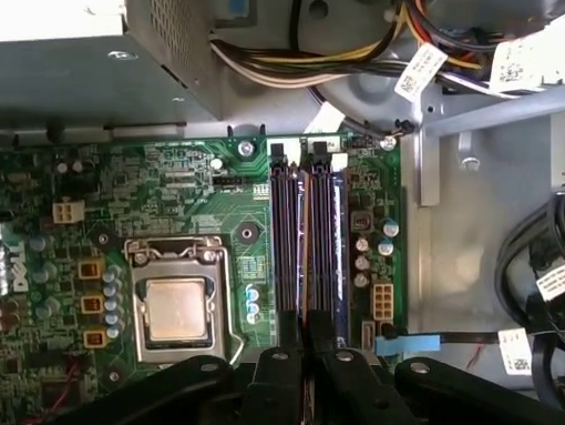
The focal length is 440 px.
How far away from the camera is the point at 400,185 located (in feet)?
0.745

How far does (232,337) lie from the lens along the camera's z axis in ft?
0.757

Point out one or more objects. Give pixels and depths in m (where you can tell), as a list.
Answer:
- board (193, 185): 0.224 m
- ram (305, 260): 0.204 m
- cables (564, 269)
- processor (180, 309): 0.225 m

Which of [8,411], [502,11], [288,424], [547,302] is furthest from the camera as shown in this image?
[8,411]

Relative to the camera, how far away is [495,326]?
0.253 m

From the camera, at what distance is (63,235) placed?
224 mm

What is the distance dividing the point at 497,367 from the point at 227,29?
0.784ft

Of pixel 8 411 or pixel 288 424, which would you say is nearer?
pixel 288 424

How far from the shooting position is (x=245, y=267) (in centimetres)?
22.9

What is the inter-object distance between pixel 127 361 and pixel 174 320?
36mm

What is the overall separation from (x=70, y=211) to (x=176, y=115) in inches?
2.98

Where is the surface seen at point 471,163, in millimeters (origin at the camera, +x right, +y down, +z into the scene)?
(104, -27, 244)

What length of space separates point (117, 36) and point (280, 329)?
0.102 meters

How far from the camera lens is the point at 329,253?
0.205 metres

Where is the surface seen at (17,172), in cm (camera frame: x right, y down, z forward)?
(-13.7, -2.1, 22.1)

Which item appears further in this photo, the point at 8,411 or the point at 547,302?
the point at 8,411

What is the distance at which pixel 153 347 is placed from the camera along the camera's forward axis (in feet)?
0.747

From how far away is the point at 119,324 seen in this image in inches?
8.93
